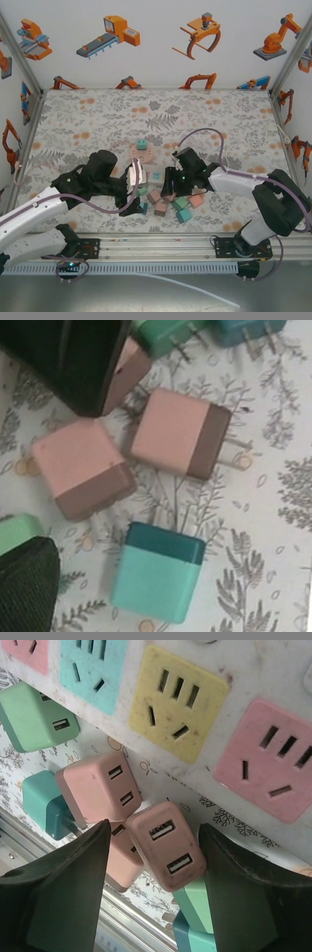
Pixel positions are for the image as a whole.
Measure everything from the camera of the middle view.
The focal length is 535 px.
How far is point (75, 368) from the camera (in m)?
0.237
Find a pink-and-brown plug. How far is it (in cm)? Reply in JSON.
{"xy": [180, 433], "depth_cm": 27.8}
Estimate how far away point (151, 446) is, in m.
0.277
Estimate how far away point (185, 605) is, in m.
0.271
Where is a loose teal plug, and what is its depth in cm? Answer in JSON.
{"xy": [158, 570], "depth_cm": 26.9}
